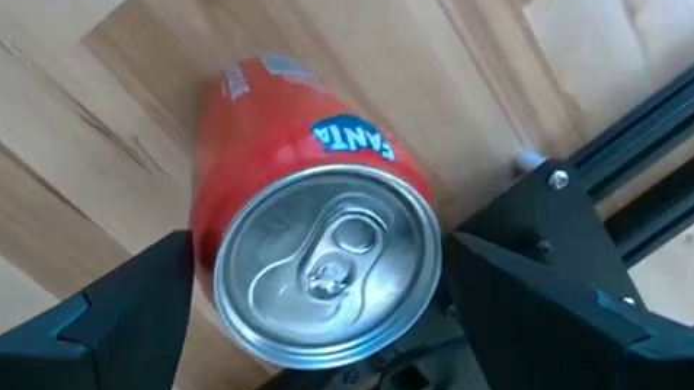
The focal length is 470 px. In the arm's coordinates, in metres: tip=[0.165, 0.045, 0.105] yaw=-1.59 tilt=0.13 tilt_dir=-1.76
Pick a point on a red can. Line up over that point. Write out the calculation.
Red can: at (314, 226)
Spot straight below the gripper: (331, 249)
Gap right in the image ≈ -0.004 m
Gap up in the image ≈ 0.007 m
Image right, in the arm's axes = (cos(yaw), sin(yaw)) = (cos(-1.59), sin(-1.59)) = (-0.019, -1.000)
Image up, in the arm's axes = (-sin(yaw), cos(yaw)) = (1.000, -0.019)
Move = gap right × image right + gap up × image up = -0.004 × (-0.019, -1.000) + 0.007 × (1.000, -0.019) = (0.007, 0.004) m
Goal = tip + move = (0.165, 0.045) + (0.007, 0.004) = (0.172, 0.049) m
Distance to move = √(0.007² + 0.004²) = 0.008 m
Lined up before the move (within 0.02 m)? 0.008 < 0.02, so yes
